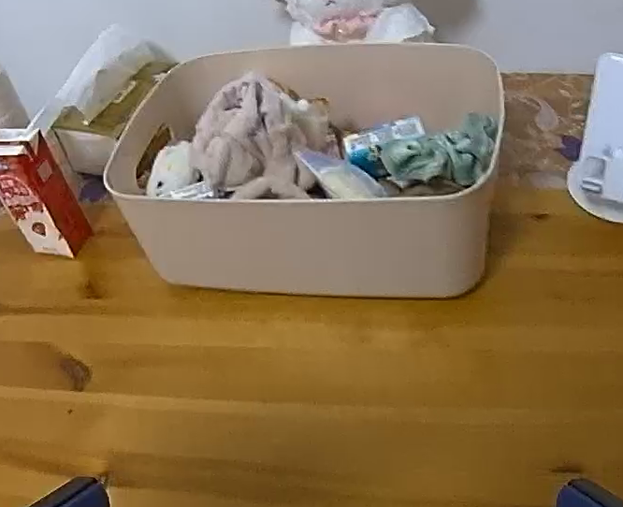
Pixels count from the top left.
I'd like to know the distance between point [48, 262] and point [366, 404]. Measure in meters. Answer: roughly 0.347 m
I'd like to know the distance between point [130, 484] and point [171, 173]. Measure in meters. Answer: roughly 0.246 m
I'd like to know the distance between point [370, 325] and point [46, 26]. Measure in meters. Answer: roughly 0.547 m
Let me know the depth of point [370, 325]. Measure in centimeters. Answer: Maybe 51.4 cm.
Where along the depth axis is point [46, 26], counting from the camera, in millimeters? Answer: Point [46, 26] sits about 761 mm away.
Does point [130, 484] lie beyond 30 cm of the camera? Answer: yep
